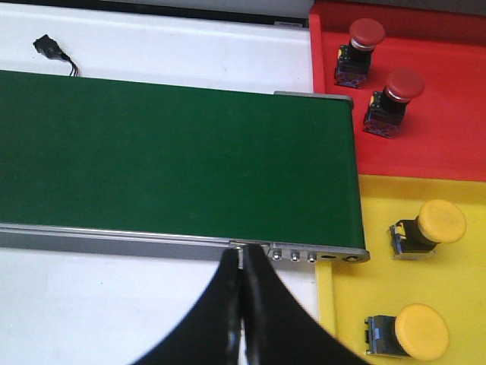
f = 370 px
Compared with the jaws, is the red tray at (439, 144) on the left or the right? right
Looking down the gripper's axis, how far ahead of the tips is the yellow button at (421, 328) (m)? approximately 0.113 m
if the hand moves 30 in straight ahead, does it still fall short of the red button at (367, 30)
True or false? false
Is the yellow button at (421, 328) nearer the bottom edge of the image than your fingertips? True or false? true
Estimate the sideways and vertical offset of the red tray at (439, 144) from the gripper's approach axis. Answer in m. right: 0.222 m and down: 0.049 m
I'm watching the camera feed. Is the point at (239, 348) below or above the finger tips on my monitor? below
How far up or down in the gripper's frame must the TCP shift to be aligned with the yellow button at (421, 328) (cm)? down: 12.4 cm
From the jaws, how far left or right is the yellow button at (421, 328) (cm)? right: 12.3 cm
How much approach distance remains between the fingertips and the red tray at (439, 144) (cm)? approximately 32.0 cm
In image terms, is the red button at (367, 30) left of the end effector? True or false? false
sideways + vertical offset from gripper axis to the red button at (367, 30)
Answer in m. right: 0.130 m and up: 0.072 m
